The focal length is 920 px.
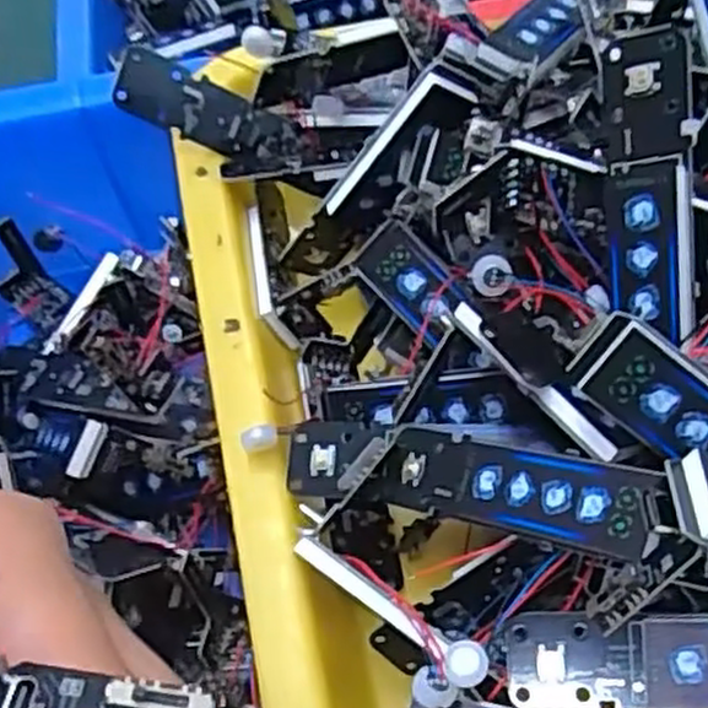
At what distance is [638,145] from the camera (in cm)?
19.5

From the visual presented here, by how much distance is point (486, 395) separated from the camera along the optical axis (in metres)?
0.221

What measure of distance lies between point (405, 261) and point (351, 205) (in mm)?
38

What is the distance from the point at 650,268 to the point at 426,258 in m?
0.067

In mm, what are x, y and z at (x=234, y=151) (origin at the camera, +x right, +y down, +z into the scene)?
(-35, -61, 307)

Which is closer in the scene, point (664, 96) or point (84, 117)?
point (664, 96)

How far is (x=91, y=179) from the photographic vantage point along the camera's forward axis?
352mm

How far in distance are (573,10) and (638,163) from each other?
0.312ft

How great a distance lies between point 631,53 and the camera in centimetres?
19.2

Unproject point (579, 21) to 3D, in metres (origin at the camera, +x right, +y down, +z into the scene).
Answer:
(0.066, -0.094, 0.273)

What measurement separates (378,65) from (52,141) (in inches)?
4.80

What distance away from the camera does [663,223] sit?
0.189m

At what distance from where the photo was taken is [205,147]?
0.303m

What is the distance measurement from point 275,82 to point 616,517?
0.160 metres

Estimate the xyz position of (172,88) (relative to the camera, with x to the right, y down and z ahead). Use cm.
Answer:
(-5.1, -7.6, 29.5)

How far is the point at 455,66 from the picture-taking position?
253 millimetres

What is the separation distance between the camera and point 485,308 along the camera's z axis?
209 mm

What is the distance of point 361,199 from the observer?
27.3 centimetres

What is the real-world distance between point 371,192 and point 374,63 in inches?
1.71
